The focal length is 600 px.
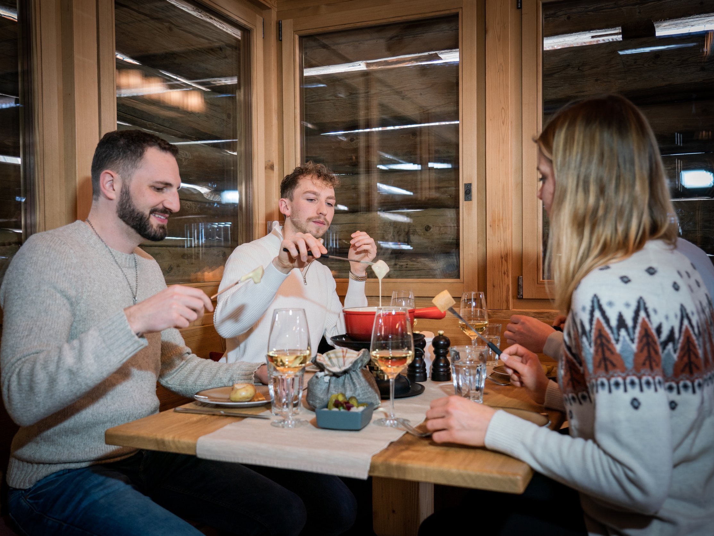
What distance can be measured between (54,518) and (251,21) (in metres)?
2.80

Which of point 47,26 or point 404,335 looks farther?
point 47,26

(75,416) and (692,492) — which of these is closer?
(692,492)

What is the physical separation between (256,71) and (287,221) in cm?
118

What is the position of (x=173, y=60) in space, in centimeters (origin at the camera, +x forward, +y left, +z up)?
(287, 88, 99)

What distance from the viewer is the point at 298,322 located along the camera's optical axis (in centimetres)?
133

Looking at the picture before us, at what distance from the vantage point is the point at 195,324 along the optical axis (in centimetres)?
277

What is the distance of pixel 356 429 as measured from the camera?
1233 millimetres

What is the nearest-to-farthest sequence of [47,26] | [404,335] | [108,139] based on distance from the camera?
1. [404,335]
2. [108,139]
3. [47,26]

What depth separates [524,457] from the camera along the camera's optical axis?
1061mm

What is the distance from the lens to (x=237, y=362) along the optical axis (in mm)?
1775

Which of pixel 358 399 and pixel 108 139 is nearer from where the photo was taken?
pixel 358 399

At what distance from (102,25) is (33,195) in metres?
0.76

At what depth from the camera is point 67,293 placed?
4.97 feet

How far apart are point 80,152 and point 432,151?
1.77 metres

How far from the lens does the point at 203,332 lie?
111 inches

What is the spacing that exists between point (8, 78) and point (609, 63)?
2.61 m

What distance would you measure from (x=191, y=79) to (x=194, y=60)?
106 millimetres

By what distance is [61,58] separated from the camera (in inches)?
88.9

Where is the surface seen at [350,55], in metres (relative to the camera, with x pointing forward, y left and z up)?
(3.42, 0.03, 1.21)

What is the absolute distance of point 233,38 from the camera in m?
3.32

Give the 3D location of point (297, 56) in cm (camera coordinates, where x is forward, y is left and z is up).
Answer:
(349, 35, 123)

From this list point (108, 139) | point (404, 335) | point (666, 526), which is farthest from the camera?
point (108, 139)
